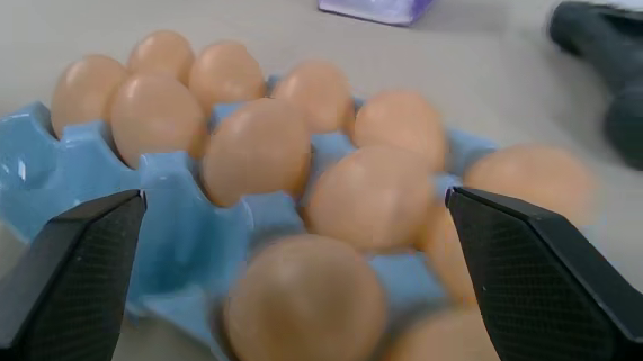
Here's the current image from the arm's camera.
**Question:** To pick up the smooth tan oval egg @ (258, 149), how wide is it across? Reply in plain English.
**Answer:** A grasp on the smooth tan oval egg @ (258, 149) requires a jaw opening of about 41 mm.

